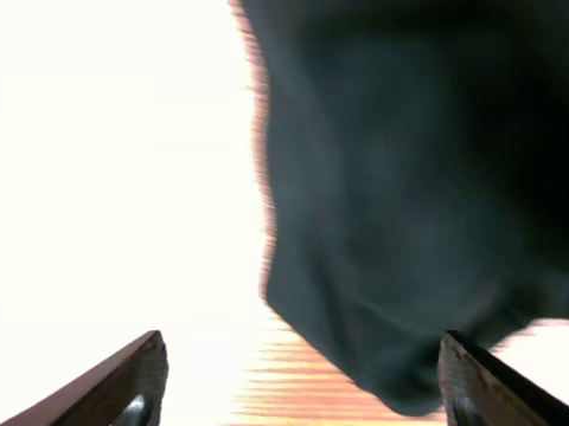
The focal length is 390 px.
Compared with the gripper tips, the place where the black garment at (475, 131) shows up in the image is higher.
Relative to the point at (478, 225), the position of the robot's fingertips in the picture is lower.
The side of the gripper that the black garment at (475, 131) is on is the right.
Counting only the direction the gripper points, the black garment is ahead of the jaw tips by 3.3 inches.
